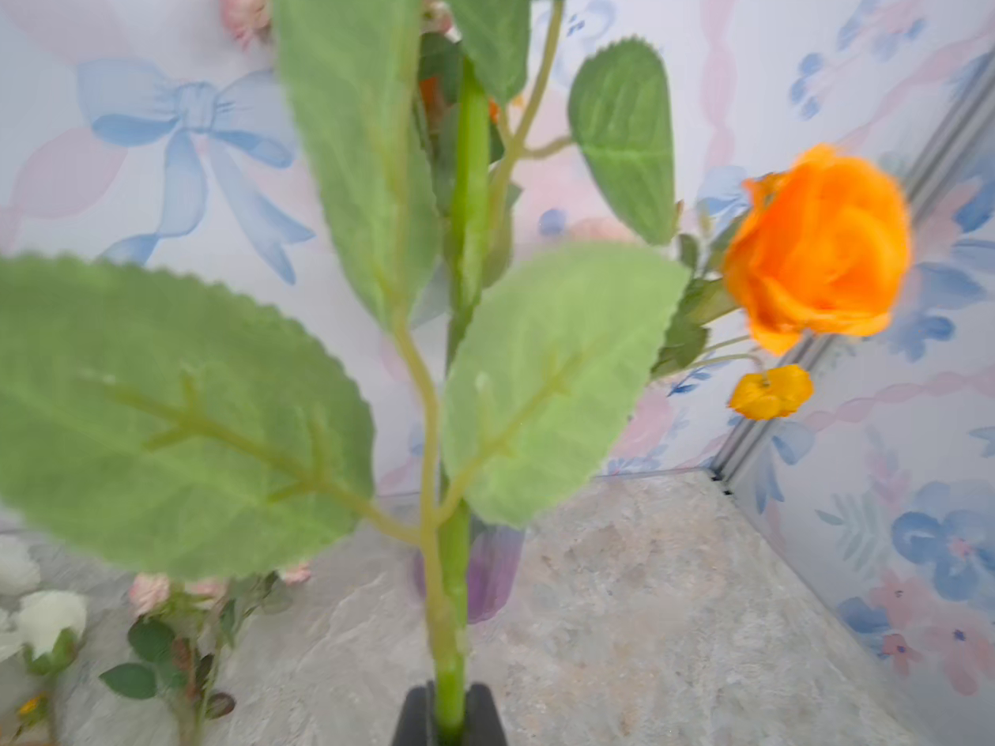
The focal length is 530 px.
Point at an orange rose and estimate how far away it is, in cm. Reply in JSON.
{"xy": [817, 259], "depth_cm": 20.5}
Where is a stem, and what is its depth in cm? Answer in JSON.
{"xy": [54, 727], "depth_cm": 39.4}
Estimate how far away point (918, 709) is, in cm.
61.0
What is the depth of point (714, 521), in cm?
77.5
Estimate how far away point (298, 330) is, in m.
0.08
